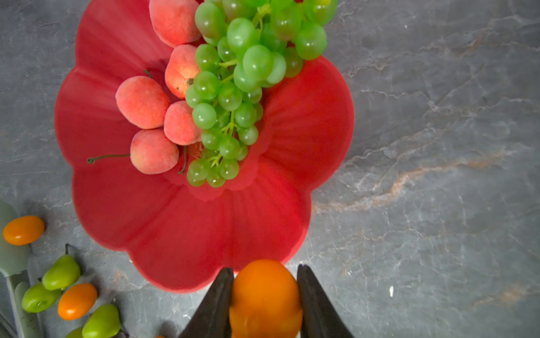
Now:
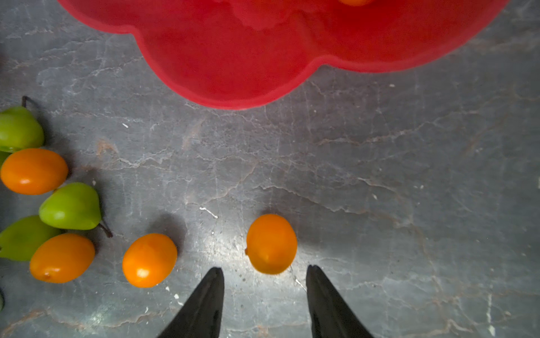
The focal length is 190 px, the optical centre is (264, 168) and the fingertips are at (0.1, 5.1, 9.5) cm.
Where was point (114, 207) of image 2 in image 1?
[129, 316]
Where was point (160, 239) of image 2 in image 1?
out of view
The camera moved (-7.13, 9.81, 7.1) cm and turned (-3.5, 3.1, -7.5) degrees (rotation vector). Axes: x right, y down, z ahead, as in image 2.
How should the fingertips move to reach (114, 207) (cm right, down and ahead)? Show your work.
In image 1: (129, 316)
Lens distortion: small, but non-square pixels can throw off triangulation
Estimated depth: about 15.4 cm
Right of the camera: about -12.2 cm
Down from the camera: about 2.9 cm
From the fingertips = (right, down, depth) - fingertips = (-12.2, 2.9, 15.4) - (0.1, 5.1, 9.5) = (-12.3, -2.2, 5.9) cm
Between the fingers? no
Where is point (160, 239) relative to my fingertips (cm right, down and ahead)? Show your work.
In image 1: out of view, so can't triangulate
Estimated depth: about 13.2 cm
Right of the camera: about -7.3 cm
Down from the camera: about 4.6 cm
From the fingertips = (right, down, depth) - fingertips = (-7.3, 4.6, 13.2) - (0.1, 5.1, 9.5) = (-7.4, -0.5, 3.7) cm
Between the fingers? no
